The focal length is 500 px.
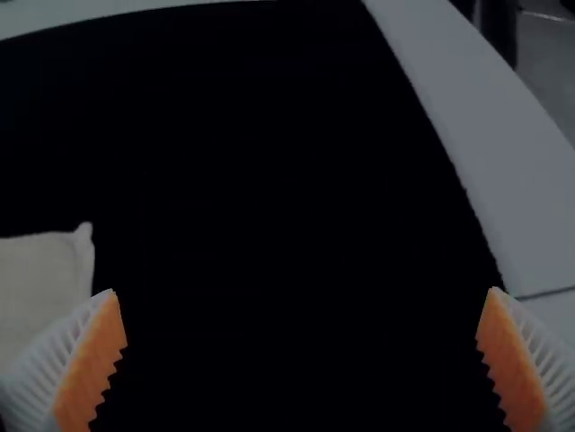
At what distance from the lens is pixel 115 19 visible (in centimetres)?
63.3

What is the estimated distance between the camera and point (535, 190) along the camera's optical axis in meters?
0.44

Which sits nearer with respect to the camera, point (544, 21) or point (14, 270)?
point (14, 270)

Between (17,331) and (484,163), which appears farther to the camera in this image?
(484,163)

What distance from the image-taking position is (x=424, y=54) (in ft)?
2.00

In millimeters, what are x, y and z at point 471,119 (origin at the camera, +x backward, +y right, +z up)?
(-513, 198, 118)

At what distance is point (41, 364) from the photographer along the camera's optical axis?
91 mm

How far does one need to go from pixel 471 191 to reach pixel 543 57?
236.6 centimetres

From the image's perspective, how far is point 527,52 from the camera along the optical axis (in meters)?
2.27

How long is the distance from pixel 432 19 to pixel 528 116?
26.4 cm

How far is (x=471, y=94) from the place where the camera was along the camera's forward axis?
55.0 centimetres

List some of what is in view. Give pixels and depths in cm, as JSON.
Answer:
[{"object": "towel", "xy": [46, 279], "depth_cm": 33.1}]

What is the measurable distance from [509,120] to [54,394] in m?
0.55

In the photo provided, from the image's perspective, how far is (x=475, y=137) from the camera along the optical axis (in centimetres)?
49.3

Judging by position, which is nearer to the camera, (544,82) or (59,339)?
(59,339)

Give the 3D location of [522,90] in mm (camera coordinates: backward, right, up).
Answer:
(-572, 303, 179)

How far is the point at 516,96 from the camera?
1.835ft

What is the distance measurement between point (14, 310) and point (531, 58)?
8.561 ft
